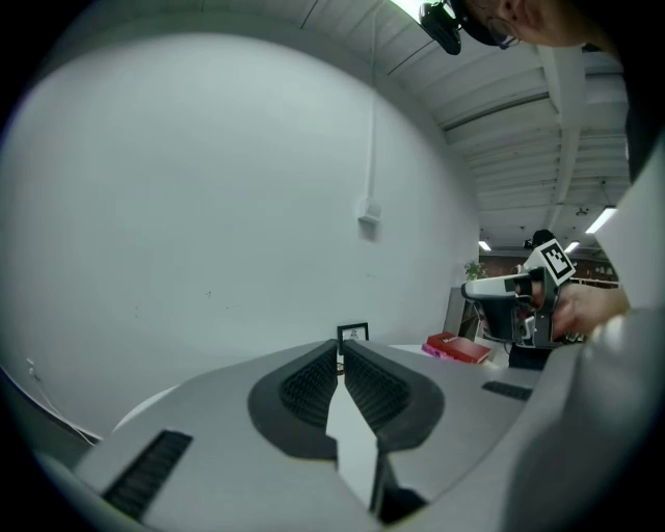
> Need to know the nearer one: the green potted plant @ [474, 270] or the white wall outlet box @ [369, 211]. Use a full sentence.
Depth-wise, of the green potted plant @ [474, 270] and the white wall outlet box @ [369, 211], the nearer is the white wall outlet box.
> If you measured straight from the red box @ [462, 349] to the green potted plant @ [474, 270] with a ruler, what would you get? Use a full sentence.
The red box @ [462, 349] and the green potted plant @ [474, 270] are 0.958 metres apart.
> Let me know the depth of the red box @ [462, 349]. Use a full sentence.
From where the picture was taken, the red box @ [462, 349] is about 0.500 metres away.
